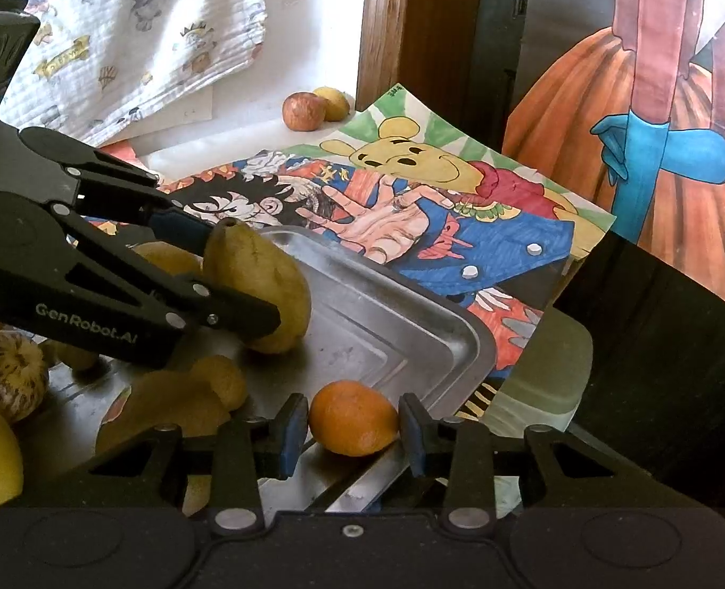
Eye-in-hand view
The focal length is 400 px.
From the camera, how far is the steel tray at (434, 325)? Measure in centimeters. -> 23.3
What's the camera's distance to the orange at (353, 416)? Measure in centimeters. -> 13.1
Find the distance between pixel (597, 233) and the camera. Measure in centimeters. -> 38.1
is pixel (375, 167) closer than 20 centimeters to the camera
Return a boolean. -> false
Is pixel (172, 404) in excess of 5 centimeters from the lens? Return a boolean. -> true
